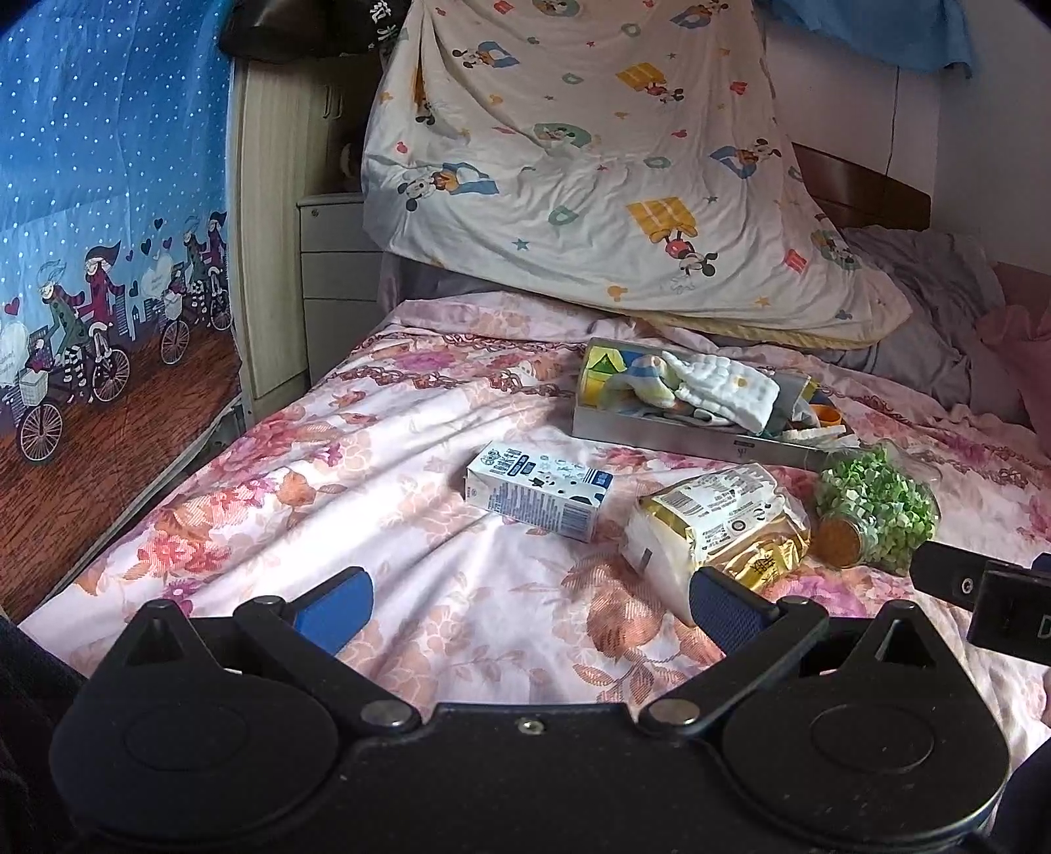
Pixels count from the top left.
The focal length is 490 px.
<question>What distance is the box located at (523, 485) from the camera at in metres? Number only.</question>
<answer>0.396</answer>
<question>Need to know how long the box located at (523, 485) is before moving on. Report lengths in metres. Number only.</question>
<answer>0.114</answer>
